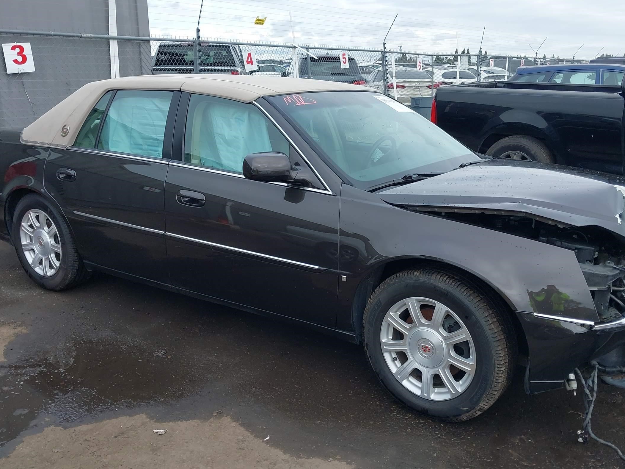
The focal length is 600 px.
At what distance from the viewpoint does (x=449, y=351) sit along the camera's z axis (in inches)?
114

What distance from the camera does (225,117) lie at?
373 cm

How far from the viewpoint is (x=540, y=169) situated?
3595 mm

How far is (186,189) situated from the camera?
3.69m

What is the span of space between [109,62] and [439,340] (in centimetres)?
820

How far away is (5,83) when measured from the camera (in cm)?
835

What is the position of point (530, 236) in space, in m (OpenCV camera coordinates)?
(1.05, 0.01, 2.87)

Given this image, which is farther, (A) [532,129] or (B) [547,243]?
(A) [532,129]

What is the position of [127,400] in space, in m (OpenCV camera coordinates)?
(-0.99, 0.89, 3.30)

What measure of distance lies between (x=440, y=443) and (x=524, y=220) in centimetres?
117

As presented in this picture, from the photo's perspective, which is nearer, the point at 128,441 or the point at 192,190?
the point at 128,441

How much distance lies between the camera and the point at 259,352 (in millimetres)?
3819

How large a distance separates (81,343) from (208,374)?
3.28 feet

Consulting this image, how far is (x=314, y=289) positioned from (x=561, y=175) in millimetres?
1582

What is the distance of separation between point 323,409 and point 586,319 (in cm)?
139

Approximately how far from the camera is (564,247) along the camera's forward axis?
8.95ft

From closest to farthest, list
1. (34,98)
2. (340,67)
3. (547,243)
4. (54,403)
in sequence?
(547,243), (54,403), (34,98), (340,67)

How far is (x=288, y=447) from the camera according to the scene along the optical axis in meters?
2.85

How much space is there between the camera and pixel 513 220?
9.72 feet

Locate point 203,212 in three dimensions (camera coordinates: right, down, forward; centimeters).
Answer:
(-64, -13, 361)

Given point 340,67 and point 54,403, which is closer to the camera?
point 54,403

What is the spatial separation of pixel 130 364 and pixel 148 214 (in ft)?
3.06

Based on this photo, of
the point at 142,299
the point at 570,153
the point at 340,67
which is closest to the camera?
the point at 142,299
